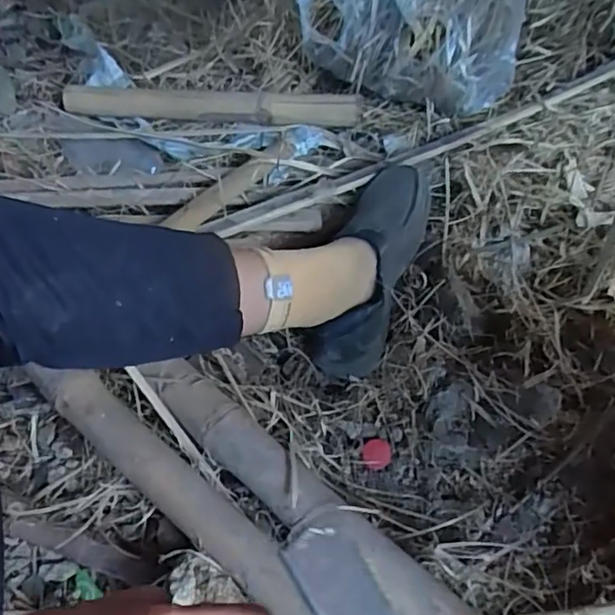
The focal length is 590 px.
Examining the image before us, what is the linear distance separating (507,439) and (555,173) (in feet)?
1.124

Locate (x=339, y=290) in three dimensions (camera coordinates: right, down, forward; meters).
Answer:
(0.032, -0.017, 0.613)

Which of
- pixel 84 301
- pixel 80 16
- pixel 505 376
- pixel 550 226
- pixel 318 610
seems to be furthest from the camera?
pixel 80 16

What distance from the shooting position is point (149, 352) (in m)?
0.509

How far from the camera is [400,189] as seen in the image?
0.697 m

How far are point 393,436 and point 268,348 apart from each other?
16.7 cm

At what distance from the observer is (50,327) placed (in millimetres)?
434

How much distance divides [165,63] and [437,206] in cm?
50.7

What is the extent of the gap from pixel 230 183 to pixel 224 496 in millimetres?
387

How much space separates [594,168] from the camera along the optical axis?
77.6 centimetres

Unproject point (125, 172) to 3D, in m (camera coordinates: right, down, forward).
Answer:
(-0.237, -0.174, 0.751)

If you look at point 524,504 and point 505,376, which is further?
point 505,376

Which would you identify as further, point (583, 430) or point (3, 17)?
point (3, 17)

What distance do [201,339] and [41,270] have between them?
152 mm

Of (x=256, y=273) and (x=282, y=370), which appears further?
(x=282, y=370)

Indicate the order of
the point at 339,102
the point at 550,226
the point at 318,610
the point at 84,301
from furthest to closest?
the point at 339,102
the point at 550,226
the point at 84,301
the point at 318,610

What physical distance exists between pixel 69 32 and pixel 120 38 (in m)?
0.087

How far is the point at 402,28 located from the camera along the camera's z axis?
2.541ft

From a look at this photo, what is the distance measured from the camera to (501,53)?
0.771 m

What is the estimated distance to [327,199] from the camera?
2.382 ft

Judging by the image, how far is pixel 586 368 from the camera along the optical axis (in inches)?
25.96

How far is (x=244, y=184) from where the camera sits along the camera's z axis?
0.740 m

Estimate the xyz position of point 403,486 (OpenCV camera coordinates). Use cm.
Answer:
(9.6, 18.1, 59.8)
